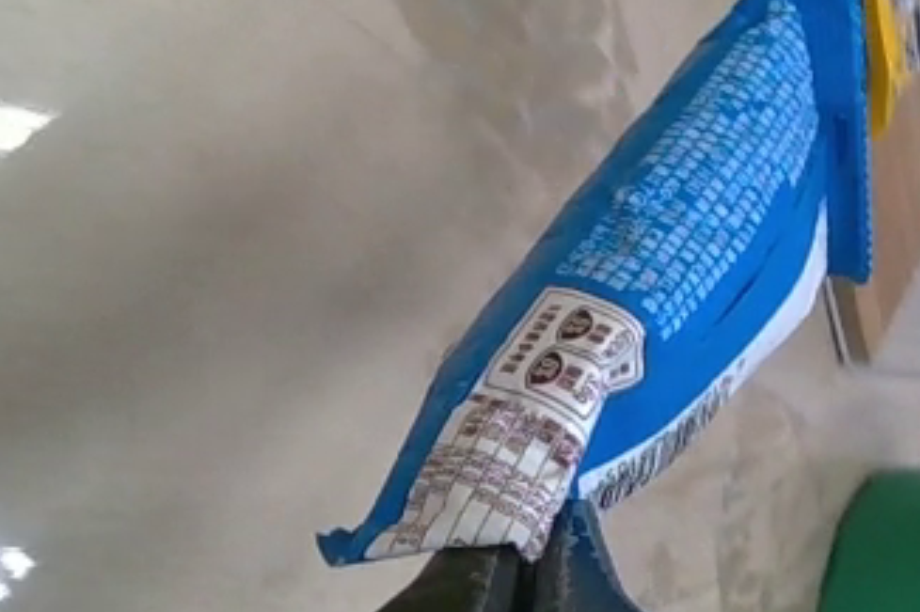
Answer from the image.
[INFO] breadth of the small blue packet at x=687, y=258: 3.6 cm
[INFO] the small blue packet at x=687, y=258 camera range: 14.8 cm
